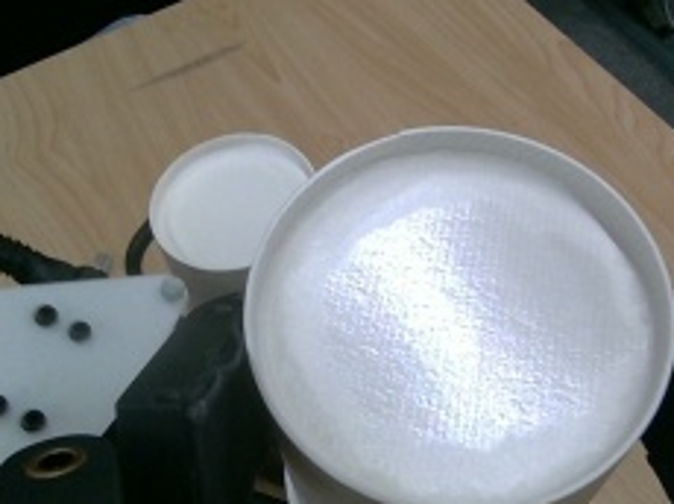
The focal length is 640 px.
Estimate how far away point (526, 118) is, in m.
0.425
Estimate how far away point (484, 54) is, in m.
0.457
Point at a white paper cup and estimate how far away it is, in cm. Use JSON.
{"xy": [461, 300], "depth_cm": 8.5}
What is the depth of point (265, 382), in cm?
7.9
